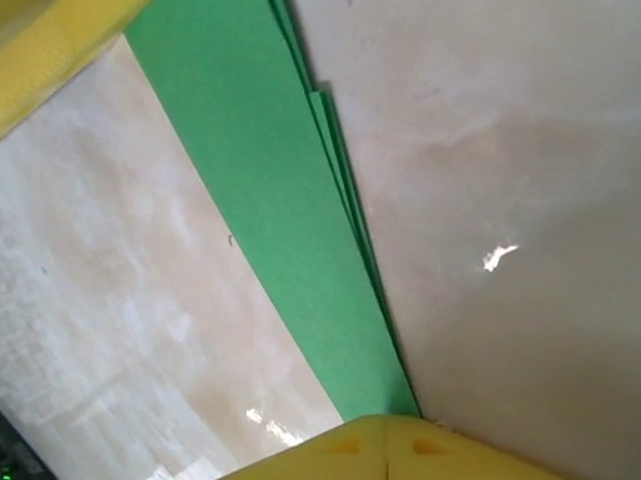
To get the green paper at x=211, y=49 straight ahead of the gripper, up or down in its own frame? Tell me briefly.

It's up in the gripper's frame.

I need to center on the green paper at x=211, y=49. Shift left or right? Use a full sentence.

Relative to my fingers, the green paper at x=211, y=49 is on my left.

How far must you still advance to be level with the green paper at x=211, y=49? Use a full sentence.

To be level with the green paper at x=211, y=49, the gripper must still advance 2 centimetres.

